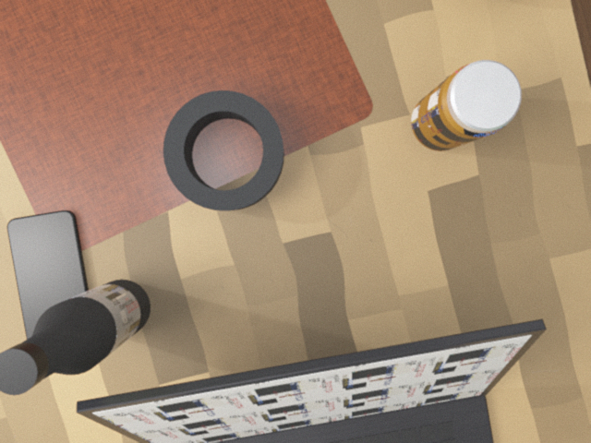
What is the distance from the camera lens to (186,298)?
59.3 centimetres

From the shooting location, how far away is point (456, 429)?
58.7cm

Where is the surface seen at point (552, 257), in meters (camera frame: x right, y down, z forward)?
(0.271, 0.038, 0.595)

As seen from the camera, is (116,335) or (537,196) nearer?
(116,335)

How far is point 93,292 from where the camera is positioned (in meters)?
0.504

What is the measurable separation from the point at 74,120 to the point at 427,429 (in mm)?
487

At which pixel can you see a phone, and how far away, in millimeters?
(46,262), 583 millimeters

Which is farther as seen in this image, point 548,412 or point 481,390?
point 548,412

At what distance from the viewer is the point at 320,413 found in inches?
20.98

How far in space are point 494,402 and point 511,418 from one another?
2.5 cm

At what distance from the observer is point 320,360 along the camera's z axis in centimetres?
40.7

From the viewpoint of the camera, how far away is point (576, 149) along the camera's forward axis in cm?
59.2

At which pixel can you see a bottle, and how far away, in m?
(76, 335), 0.424 m

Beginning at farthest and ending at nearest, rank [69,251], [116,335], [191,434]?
[69,251], [191,434], [116,335]

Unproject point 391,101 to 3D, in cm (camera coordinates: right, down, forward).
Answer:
(10.1, -12.5, 58.9)

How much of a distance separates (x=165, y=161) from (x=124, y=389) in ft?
0.809

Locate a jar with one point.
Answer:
(467, 106)

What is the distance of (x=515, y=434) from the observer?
599 millimetres

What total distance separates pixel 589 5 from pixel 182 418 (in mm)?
1525

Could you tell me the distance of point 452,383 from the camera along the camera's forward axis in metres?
0.510
